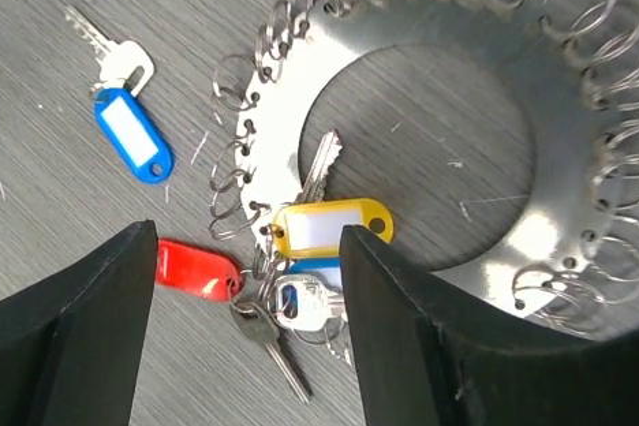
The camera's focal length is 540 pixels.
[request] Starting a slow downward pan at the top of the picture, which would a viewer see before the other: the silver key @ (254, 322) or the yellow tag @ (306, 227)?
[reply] The yellow tag
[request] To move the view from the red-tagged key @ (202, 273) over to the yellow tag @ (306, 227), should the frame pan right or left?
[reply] Right
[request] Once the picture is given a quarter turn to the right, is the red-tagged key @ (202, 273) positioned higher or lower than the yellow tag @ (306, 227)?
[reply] Higher
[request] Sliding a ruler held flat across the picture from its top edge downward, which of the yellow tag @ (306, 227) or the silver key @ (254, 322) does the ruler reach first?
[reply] The yellow tag
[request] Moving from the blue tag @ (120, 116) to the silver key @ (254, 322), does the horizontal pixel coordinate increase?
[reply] Yes
